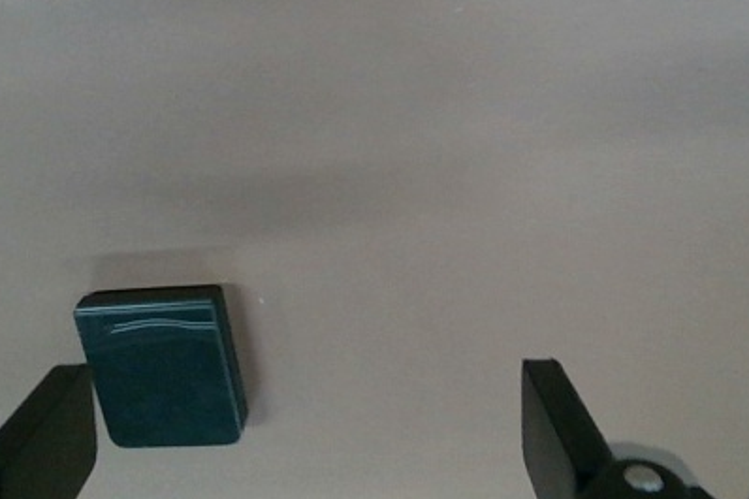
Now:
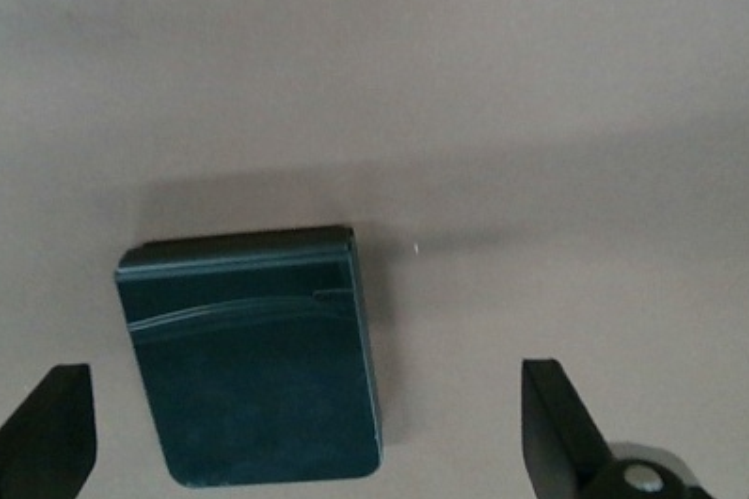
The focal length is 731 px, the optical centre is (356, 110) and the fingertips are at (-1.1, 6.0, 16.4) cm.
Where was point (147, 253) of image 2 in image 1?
[99, 298]
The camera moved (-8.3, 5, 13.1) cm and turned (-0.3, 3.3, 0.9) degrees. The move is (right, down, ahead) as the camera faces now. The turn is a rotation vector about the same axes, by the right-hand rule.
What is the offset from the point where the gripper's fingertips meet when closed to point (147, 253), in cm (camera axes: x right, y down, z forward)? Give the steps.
In image 1: (99, 298)
Lens distortion: small
With the camera's turn undone = (99, 298) rotated by (0.3, -3.3, -0.9) degrees = (54, 302)
Shift in x = 54 - 147 = -93 px
Pixels from centre = 54 - 356 = -302 px
Depth = (focal length * move right - pixels from centre * move ahead) / shift = (731 * (-8.3) - (-302) * 13.1) / (-93) = (-6067.3 - (-3956.2)) / (-93) = -2111.1 / (-93) = 22.7 cm
Right of the camera = (x - centre x) * depth / focal length = (147 - 356) * 22.7 / 731 = -6.5 cm
Down from the camera = (y - centre y) * depth / focal length = (253 - 110) * 22.7 / 731 = 4.4 cm
Offset = (right, down, depth) - fingertips = (-6.5, 4.4, 22.7) - (-1.1, 6.0, 16.4) = (-5.4, -1.6, 6.3) cm
Would the fingertips close on that exact spot? no
